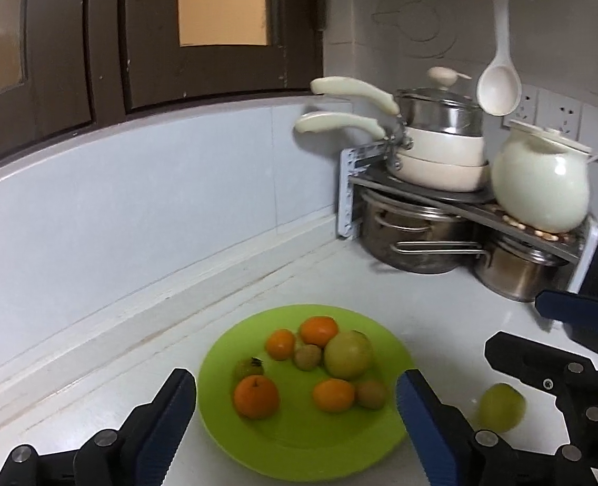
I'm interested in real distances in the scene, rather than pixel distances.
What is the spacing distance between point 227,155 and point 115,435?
14.29 inches

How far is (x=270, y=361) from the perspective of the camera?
32.5 cm

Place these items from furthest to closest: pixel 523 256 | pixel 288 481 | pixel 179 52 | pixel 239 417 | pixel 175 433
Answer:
pixel 523 256 > pixel 179 52 > pixel 239 417 > pixel 288 481 > pixel 175 433

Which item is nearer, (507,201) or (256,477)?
(256,477)

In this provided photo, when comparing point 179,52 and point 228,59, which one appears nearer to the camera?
point 179,52

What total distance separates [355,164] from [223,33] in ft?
0.965

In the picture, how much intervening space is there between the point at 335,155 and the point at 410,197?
0.159 metres

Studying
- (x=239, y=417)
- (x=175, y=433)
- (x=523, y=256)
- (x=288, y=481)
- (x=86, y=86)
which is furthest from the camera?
(x=523, y=256)

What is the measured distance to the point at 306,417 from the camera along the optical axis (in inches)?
10.38

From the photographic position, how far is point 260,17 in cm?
43.1

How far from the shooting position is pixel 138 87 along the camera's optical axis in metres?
0.330

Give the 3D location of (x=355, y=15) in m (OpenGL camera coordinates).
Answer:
(0.095, 0.396, -0.451)

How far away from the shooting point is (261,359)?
328mm

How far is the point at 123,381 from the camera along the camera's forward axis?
300 mm

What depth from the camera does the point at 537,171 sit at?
30.6cm

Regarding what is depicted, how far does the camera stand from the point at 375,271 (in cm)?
49.2

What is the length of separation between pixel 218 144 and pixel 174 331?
23.8cm

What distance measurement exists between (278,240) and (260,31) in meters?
0.347

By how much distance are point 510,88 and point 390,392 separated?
1.467 feet

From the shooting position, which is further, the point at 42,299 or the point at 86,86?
the point at 86,86

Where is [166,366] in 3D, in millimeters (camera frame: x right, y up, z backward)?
(-150, -136, -323)

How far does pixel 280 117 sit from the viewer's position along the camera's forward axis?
0.428 metres

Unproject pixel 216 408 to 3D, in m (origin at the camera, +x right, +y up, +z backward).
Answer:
(-0.076, -0.148, -0.259)
